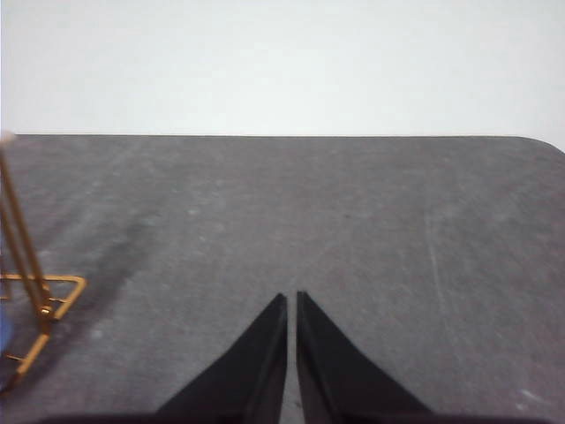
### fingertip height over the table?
approx. 156 mm

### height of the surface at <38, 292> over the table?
approx. 34 mm

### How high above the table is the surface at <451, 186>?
approx. 0 mm

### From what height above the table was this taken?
approx. 243 mm

